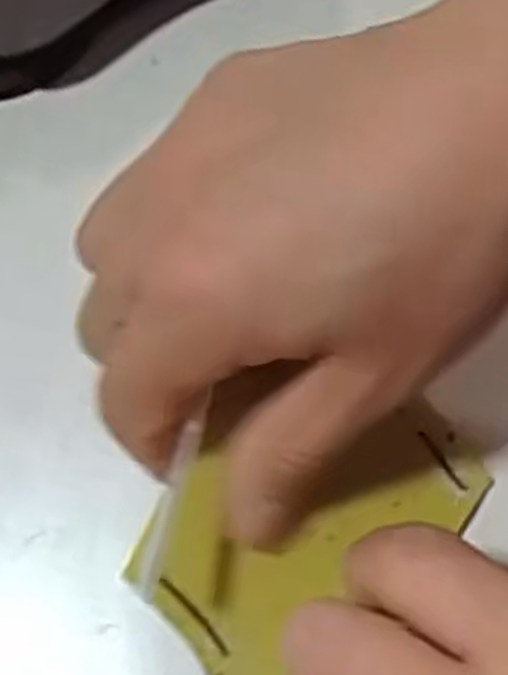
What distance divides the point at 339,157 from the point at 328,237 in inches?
0.60

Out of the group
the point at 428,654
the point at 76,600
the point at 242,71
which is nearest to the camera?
the point at 428,654

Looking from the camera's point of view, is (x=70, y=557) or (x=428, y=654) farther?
(x=70, y=557)

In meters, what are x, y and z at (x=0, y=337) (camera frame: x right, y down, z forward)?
(-0.069, 0.000, 0.297)

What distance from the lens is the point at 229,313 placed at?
206 millimetres

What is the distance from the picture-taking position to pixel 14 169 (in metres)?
0.317

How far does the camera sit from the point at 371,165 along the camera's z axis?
19.5 centimetres

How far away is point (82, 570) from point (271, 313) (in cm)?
10.3

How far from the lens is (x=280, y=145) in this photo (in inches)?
8.08

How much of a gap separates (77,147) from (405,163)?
15.1 cm

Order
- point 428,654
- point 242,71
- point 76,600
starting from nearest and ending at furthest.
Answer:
point 428,654 < point 242,71 < point 76,600

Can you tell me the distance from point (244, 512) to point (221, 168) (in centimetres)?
8.1

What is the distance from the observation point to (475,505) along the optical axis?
0.856 feet

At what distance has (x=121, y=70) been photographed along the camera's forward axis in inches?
12.73

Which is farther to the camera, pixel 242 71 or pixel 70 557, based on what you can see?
pixel 70 557

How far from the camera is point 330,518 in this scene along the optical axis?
0.259 metres

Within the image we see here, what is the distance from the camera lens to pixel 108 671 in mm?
261

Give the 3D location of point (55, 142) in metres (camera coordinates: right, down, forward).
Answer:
(-0.058, -0.058, 0.319)

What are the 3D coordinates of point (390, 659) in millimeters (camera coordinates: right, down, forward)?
(25, 60, 190)

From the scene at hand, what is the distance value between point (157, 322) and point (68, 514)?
0.084m

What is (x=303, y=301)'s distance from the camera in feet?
0.663

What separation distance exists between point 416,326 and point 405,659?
6.3 cm
